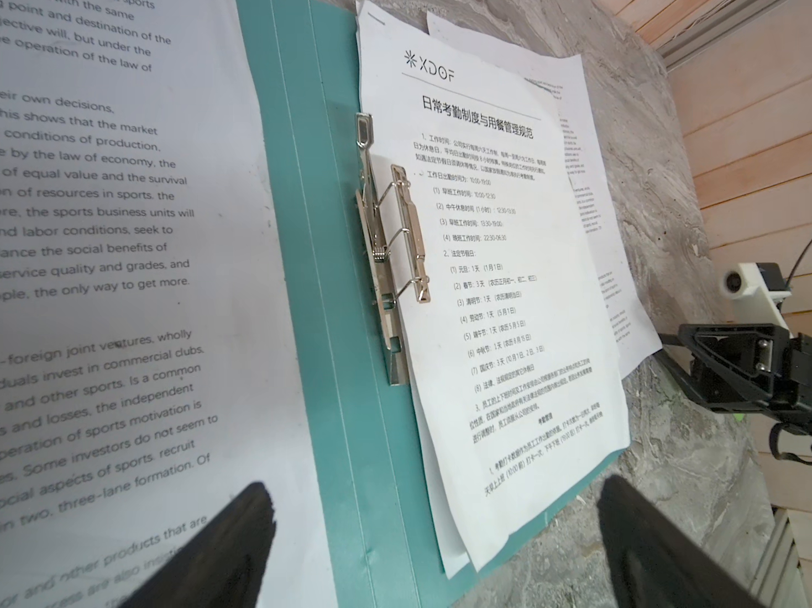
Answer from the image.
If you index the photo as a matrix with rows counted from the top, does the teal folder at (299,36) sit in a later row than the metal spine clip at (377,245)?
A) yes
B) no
B)

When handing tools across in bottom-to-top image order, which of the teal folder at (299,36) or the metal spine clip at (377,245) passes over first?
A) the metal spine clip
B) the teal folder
A)

